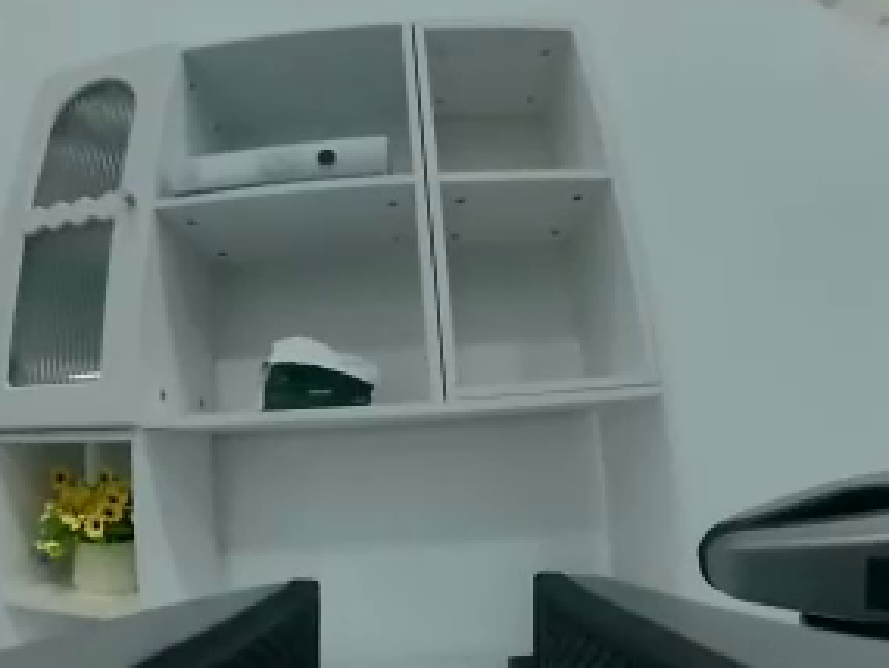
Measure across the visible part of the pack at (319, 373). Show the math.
Real span: about 15.1 cm
Edge pixels: (263, 373), (375, 373)
Span in pixels = 375 - 263 = 112 px
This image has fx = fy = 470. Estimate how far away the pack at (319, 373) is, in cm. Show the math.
Distance = focal length * real span / span in pixels = 470 * 15.1 / 112 = 63.4 cm
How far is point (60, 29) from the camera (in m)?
0.992
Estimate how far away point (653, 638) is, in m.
0.060
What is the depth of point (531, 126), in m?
0.913
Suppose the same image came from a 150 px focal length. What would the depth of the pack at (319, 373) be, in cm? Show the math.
Distance = focal length * real span / span in pixels = 150 * 15.1 / 112 = 20.2 cm
